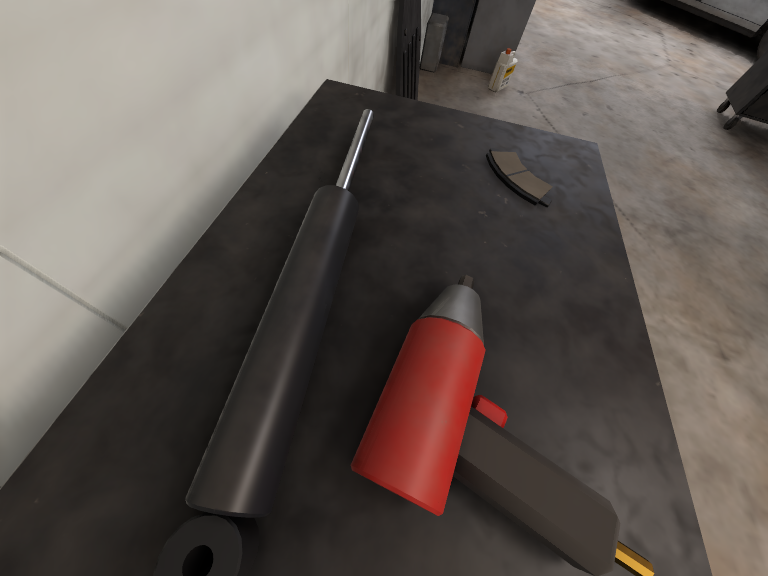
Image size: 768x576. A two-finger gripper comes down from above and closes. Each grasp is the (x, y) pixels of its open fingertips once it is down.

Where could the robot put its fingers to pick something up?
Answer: [[382, 353], [483, 400]]

